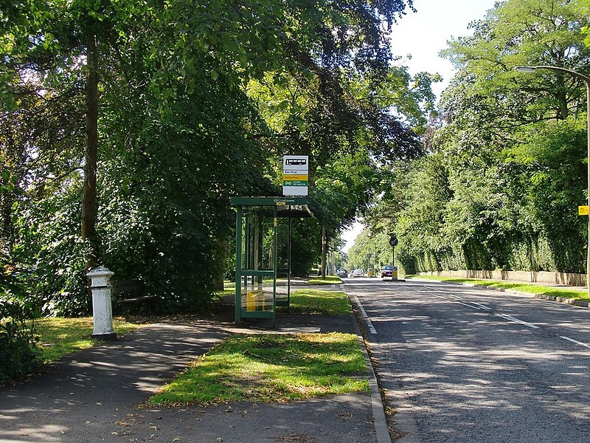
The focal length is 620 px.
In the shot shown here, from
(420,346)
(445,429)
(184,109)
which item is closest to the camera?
(445,429)

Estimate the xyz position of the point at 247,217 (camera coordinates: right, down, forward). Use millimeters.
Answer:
(-1110, -95, 14406)

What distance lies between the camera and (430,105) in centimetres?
2675

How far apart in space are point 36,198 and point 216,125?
549cm

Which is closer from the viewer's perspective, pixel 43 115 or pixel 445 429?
pixel 445 429

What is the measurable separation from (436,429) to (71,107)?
12.8 meters

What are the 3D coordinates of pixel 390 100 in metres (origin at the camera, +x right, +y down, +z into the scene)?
(3.95, -4.99, 25.55)

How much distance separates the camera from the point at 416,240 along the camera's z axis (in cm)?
7194

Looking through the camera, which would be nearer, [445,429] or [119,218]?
[445,429]

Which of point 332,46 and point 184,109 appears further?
point 332,46

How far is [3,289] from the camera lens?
8109 mm

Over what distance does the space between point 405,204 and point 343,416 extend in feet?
230

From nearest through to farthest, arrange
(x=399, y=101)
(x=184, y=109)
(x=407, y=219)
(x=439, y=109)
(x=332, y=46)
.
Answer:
1. (x=184, y=109)
2. (x=332, y=46)
3. (x=399, y=101)
4. (x=439, y=109)
5. (x=407, y=219)

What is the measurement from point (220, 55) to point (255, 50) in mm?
535

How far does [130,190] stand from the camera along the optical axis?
15.9 metres

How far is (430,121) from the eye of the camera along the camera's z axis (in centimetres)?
5200

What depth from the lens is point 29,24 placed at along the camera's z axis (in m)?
10.3

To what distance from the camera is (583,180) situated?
28.3 meters

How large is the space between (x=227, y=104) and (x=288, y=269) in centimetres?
481

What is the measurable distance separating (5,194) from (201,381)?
9724 mm

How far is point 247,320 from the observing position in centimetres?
1447

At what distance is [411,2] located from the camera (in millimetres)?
17844

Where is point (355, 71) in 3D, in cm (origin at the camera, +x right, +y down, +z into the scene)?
(203, -505, 2088)
